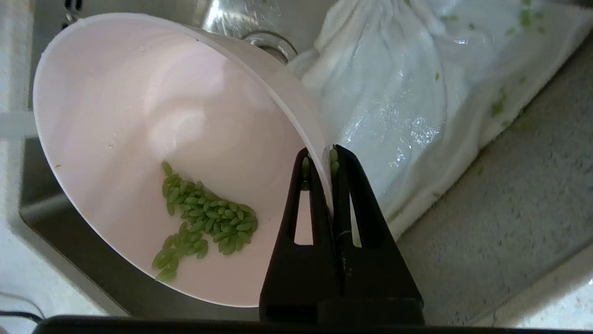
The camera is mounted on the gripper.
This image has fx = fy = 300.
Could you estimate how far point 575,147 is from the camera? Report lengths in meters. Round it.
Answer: 0.20 meters
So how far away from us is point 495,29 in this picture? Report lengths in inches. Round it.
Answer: 11 inches
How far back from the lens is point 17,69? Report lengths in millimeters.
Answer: 264 millimeters
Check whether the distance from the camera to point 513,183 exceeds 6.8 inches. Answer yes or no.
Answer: yes
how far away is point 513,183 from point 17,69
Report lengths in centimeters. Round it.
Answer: 44 centimeters
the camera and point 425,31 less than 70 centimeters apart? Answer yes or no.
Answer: yes
